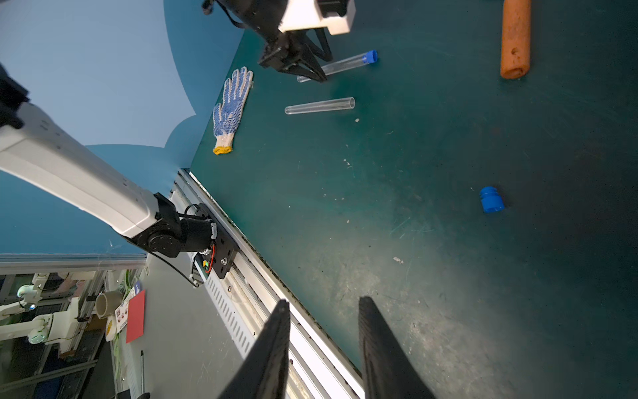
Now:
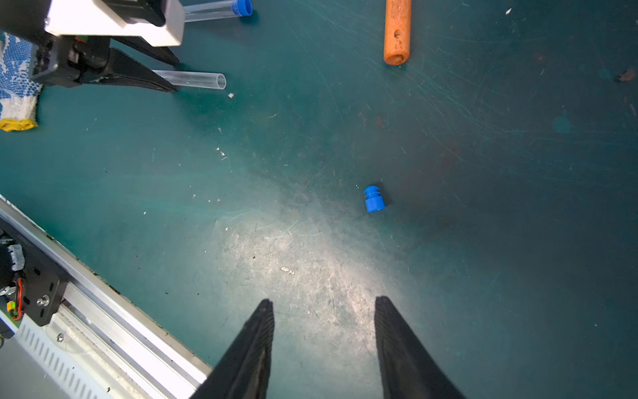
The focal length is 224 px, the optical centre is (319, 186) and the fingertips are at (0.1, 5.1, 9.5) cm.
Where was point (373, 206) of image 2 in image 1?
[489, 205]
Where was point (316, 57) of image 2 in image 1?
[431, 83]
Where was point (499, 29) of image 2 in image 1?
out of view
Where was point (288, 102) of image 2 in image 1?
[404, 121]
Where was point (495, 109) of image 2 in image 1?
out of view
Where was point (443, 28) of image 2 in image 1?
[572, 37]
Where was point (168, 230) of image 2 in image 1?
[304, 220]
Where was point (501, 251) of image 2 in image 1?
out of view
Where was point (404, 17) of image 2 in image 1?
[522, 36]
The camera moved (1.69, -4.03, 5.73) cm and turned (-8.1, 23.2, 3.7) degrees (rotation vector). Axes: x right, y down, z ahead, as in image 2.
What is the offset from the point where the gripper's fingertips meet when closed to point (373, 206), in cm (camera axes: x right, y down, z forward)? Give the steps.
Same point in image 1: (489, 205)
Lens distortion: small
With the camera's turn undone = (489, 205) rotated by (8.1, -23.2, -3.7) degrees = (375, 166)
Parallax in y = 166 - 206 = -40 px
Pixels from centre = 166 - 186 = -20 px
Depth = (focal length · move down - pixels from centre · move ahead) / parallax = (224 · (-4.03) - (-20) · 5.73) / (-40) = (-902.72 - (-114.6)) / (-40) = -788.12 / (-40) = 19.7 cm
Right of the camera ≈ 4.7 cm
Down from the camera ≈ 1.6 cm
From the fingertips = (right, down, depth) - fingertips = (4.7, 1.6, 19.7) - (0.1, 5.1, 9.5) = (4.6, -3.5, 10.2) cm
Would the fingertips close on that exact spot? no
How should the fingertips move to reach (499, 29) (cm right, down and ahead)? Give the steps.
Same point in image 1: out of view, so can't triangulate
Depth ≈ 19.3 cm
Right of the camera ≈ 15.6 cm
Down from the camera ≈ -12.7 cm
From the fingertips = (right, down, depth) - fingertips = (15.6, -12.7, 19.3) - (0.1, 5.1, 9.5) = (15.5, -17.8, 9.8) cm
Would the fingertips close on that exact spot? no
